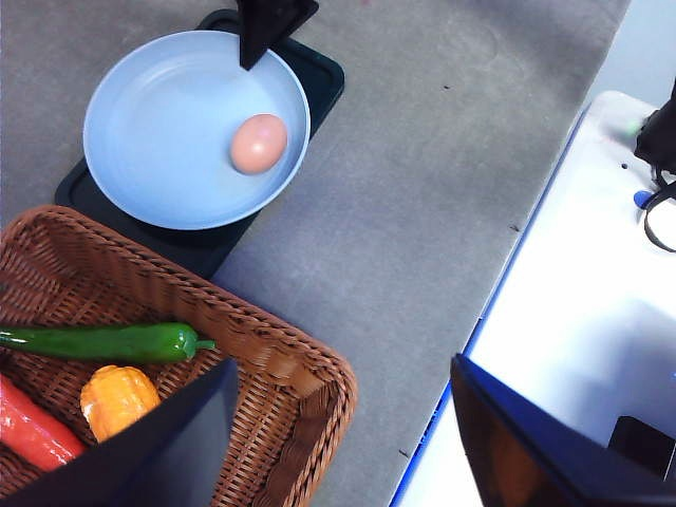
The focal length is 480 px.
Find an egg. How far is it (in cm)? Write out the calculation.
Pixel: (259, 139)
Opposite edges: (258, 114), (258, 172)
Size in pixels = 172 - 114 = 58 px
Actual size ~ 5.2 cm
Depth = focal length * actual size / size in pixels = 480 * 5.2 / 58 = 43.0 cm
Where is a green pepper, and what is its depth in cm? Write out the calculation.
Pixel: (170, 342)
Opposite edges: (10, 347), (212, 341)
Size in pixels = sqrt((212 - 10)**2 + (347 - 341)**2) = 202 px
Actual size ~ 15.0 cm
Depth = focal length * actual size / size in pixels = 480 * 15.0 / 202 = 35.6 cm
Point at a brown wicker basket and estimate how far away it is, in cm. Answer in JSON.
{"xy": [71, 271], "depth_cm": 40.8}
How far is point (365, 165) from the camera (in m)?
0.47
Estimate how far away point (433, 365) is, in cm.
40.4
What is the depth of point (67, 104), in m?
0.48
